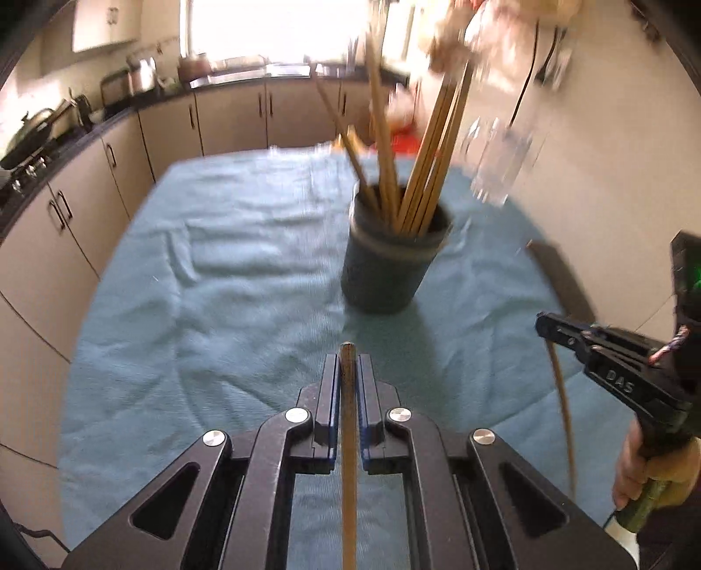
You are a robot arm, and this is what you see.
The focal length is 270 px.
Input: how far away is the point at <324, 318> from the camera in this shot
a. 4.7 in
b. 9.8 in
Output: b
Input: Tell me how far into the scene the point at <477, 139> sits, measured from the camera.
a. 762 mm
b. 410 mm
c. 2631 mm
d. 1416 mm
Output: b
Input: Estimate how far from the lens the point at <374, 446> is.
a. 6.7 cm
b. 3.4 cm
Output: a
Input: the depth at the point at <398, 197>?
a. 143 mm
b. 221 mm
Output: b
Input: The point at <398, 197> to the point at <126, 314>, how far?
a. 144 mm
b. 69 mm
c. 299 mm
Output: c
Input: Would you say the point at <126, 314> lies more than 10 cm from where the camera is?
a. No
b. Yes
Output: b
